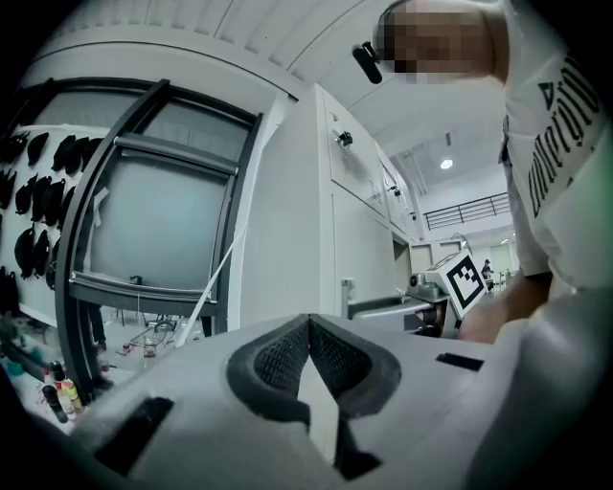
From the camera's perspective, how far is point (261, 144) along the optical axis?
0.746m

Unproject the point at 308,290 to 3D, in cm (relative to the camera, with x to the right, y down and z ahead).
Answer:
(0.4, 7.2, 20.6)

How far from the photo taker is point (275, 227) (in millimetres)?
334

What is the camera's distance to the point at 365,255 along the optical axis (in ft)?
0.913

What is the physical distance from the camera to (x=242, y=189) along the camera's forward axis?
80.9cm

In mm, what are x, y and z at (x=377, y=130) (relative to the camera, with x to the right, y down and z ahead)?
(879, -1356, 1407)

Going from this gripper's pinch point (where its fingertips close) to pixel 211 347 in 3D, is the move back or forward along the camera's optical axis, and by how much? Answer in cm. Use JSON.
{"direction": "back", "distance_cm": 5.7}

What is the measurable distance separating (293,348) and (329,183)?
0.243 m

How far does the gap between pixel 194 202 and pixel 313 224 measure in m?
0.837

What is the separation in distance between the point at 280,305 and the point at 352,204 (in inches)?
9.75

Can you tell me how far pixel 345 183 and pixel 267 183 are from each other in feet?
0.895

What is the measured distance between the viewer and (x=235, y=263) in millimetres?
644

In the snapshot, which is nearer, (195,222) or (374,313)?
(374,313)

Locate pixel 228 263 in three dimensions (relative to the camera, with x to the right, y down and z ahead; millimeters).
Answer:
(-406, 118, 701)

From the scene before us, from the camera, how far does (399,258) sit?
59.9cm

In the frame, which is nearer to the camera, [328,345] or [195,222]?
[328,345]

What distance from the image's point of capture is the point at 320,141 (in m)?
0.258

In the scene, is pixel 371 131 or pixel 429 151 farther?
pixel 429 151

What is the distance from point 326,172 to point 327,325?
0.241 meters

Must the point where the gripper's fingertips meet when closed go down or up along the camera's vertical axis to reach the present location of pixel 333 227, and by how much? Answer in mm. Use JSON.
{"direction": "up", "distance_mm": 76}

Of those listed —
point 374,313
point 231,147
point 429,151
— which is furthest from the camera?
point 429,151

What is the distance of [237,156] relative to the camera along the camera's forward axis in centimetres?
97.2

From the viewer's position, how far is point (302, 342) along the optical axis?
88mm

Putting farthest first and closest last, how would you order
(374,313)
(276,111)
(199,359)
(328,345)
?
1. (276,111)
2. (374,313)
3. (328,345)
4. (199,359)

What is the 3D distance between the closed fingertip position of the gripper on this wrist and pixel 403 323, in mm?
116

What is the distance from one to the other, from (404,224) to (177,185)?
3.962 ft

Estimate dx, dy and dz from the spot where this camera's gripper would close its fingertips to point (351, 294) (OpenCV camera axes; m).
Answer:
(0.069, 0.035, 0.117)
